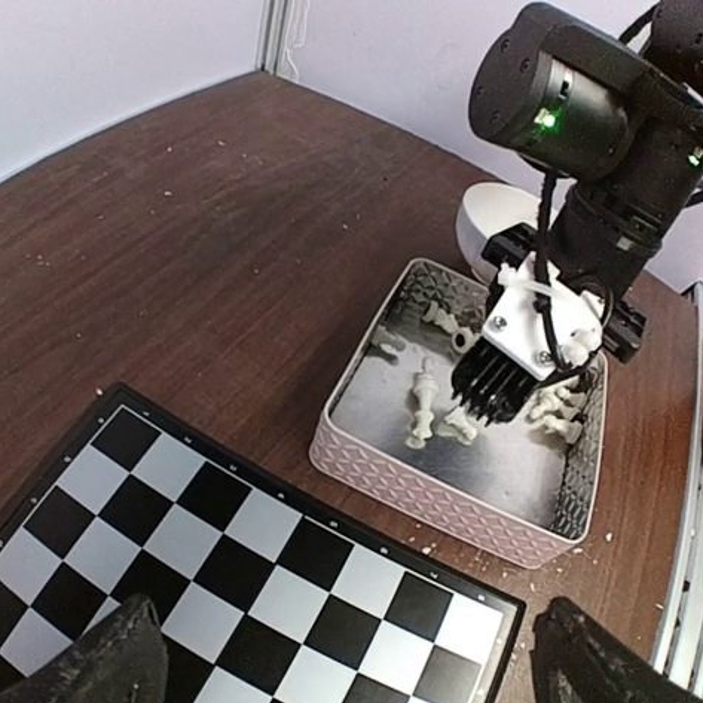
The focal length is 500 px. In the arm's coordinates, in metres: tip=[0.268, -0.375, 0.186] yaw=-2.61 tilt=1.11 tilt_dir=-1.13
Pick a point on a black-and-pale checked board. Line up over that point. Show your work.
Black-and-pale checked board: at (293, 610)
Spot straight below the gripper: (288, 677)
Offset right in the picture ≈ 0.000 m
Offset up in the picture ≈ 0.036 m
Picture right, in the arm's axes = (cos(yaw), sin(yaw)) = (cos(-2.61), sin(-2.61)) = (-0.862, -0.507)
Picture up, in the arm's axes = (-sin(yaw), cos(yaw)) = (0.507, -0.862)
Move = offset right · picture right + offset up · picture up = 0.000 · (-0.862, -0.507) + 0.036 · (0.507, -0.862) = (0.018, -0.031) m
Target = tip + move = (0.268, -0.375) + (0.018, -0.031) = (0.286, -0.406) m
Length of the move = √(0.018² + (-0.031)²) = 0.036 m
Already lined up (within 0.02 m)? 0.036 ≥ 0.02, so no
